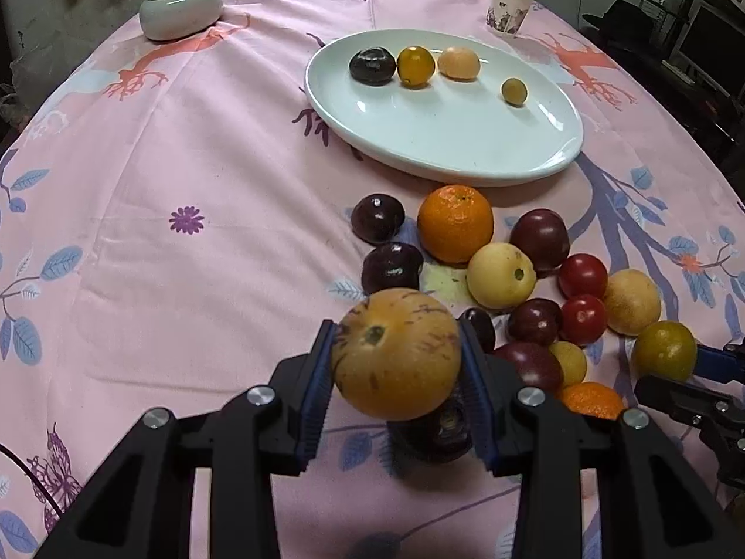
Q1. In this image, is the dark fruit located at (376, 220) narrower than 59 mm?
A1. Yes

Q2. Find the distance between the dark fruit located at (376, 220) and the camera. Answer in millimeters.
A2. Approx. 209 mm

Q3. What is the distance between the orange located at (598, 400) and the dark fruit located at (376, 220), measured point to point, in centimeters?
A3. Approx. 15.6 cm

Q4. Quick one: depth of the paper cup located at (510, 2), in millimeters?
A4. Approx. 442 mm

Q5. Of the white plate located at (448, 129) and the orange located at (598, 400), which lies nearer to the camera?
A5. The orange

